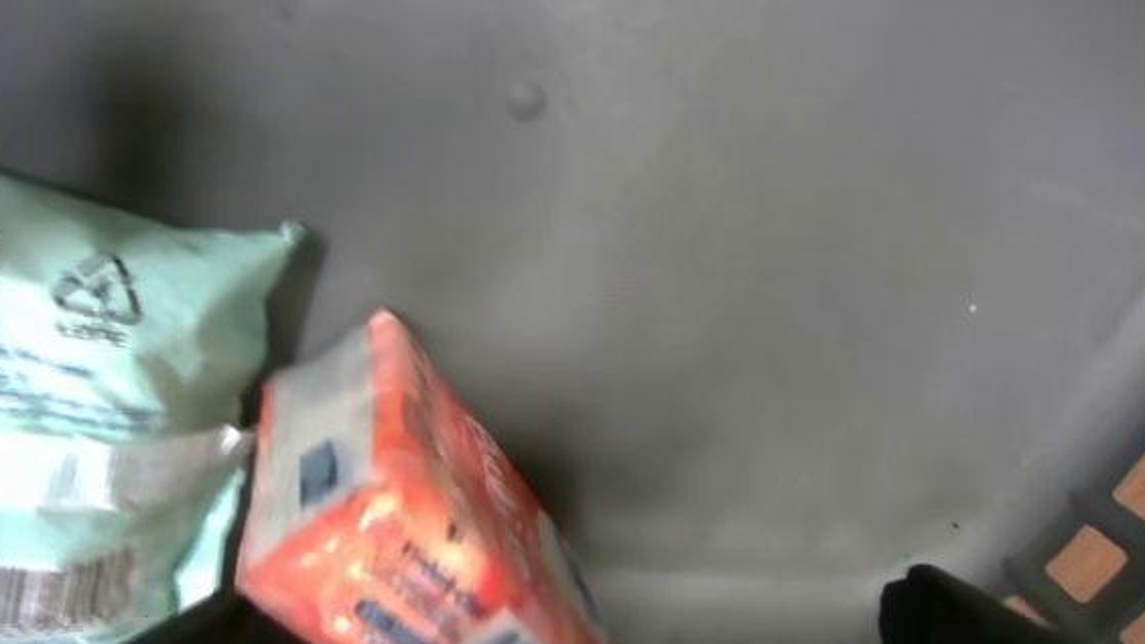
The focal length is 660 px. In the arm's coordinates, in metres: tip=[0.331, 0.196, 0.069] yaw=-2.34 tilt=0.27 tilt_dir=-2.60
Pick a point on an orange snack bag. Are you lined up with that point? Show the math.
Orange snack bag: pixel (411, 567)
Going straight down, the gripper lands at: (537, 408)
Error right in the image ≈ -0.024 m
Error up in the image ≈ 0.013 m (measured in the arm's xy plane; from this camera angle, the point appears below the landing spot)
Image right, in the arm's axes = (cos(yaw), sin(yaw)) = (cos(-2.34), sin(-2.34)) = (-0.696, -0.718)
Image up, in the arm's axes = (-sin(yaw), cos(yaw)) = (0.718, -0.696)
Move = error right * image right + error up * image up = -0.024 * (-0.696, -0.718) + 0.013 * (0.718, -0.696) = (0.026, 0.008) m
New position = tip + move = (0.331, 0.196) + (0.026, 0.008) = (0.357, 0.204) m
Length of the move = sqrt(0.026^2 + 0.008^2) = 0.027 m
Lined up (within 0.02 m)? 0.027 >= 0.02, so no
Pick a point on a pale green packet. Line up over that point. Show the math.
Pale green packet: pixel (108, 303)
Going straight down, the gripper lands at: (537, 408)
Error right in the image ≈ -0.059 m
Error up in the image ≈ 0.040 m
Image right, in the arm's axes = (cos(yaw), sin(yaw)) = (cos(-2.34), sin(-2.34)) = (-0.696, -0.718)
Image up, in the arm's axes = (-sin(yaw), cos(yaw)) = (0.718, -0.696)
Move = error right * image right + error up * image up = -0.059 * (-0.696, -0.718) + 0.040 * (0.718, -0.696) = (0.070, 0.015) m
New position = tip + move = (0.331, 0.196) + (0.070, 0.015) = (0.401, 0.211) m
Length of the move = sqrt(0.070^2 + 0.015^2) = 0.072 m
Lined up to begin with (within 0.02 m)? 0.072 >= 0.02, so no
